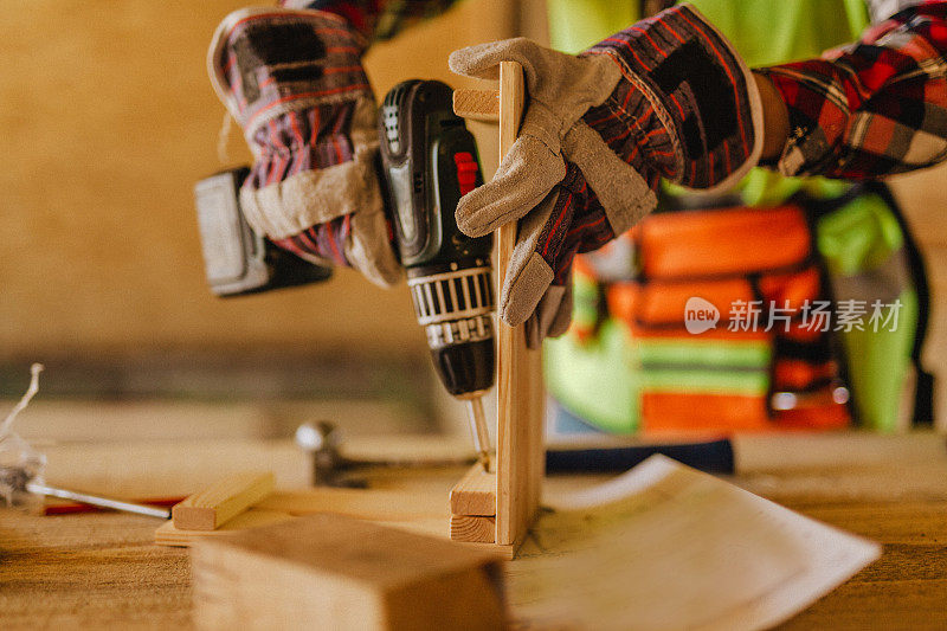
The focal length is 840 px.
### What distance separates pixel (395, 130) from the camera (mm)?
That's 529 millimeters.

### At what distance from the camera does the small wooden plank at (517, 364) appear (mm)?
514 millimeters.

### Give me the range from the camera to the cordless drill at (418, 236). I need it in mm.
Approximately 530 millimeters.

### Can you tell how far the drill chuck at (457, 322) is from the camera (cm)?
52.9 centimeters from the camera.

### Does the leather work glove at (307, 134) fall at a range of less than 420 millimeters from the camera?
no

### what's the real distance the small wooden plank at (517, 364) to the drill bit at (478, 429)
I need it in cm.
Somewhere around 7.9 centimeters.

